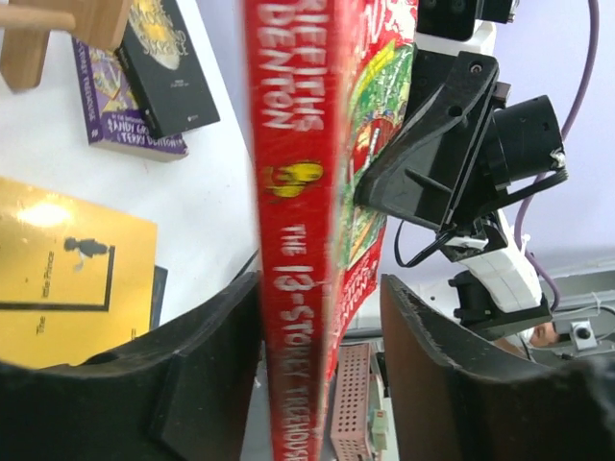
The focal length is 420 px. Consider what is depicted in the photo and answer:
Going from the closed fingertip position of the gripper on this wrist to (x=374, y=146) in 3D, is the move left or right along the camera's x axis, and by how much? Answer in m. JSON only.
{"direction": "right", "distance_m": 0.024}

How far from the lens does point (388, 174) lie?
189 mm

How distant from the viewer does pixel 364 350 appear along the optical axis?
1.09m

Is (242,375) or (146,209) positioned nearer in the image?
(242,375)

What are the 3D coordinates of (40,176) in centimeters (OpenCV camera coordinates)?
(-24.2, -4.9, 39.4)

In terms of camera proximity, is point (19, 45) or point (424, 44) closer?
point (424, 44)

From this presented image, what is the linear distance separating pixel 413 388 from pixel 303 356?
40 mm

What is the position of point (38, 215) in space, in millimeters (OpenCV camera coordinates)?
(-207, -11, 335)

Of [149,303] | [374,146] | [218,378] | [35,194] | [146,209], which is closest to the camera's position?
[218,378]

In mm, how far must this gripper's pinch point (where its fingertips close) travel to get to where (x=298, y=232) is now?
60

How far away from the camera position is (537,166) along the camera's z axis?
294 mm

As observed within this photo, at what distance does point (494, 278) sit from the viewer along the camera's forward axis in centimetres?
46.3

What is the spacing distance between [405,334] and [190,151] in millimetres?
590

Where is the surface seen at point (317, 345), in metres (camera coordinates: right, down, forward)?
(0.003, 0.031, 0.113)

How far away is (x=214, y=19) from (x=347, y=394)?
33.34 inches

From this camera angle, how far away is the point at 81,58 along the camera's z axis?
1.488 feet

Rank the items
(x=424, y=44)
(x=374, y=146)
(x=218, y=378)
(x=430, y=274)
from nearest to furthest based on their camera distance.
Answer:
(x=218, y=378), (x=374, y=146), (x=424, y=44), (x=430, y=274)

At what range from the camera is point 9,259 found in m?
0.31

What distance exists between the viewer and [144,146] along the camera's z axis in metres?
0.50

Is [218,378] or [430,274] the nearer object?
[218,378]

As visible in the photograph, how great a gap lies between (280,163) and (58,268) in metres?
0.33

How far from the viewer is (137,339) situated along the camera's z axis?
8.8 cm

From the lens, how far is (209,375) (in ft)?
0.29

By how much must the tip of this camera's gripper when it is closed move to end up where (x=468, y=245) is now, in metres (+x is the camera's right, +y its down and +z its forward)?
(0.140, -0.005, 0.220)

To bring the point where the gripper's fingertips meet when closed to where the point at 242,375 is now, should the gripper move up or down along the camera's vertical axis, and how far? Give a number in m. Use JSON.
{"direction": "down", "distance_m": 0.021}

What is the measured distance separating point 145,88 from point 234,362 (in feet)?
1.53

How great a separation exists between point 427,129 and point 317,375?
139mm
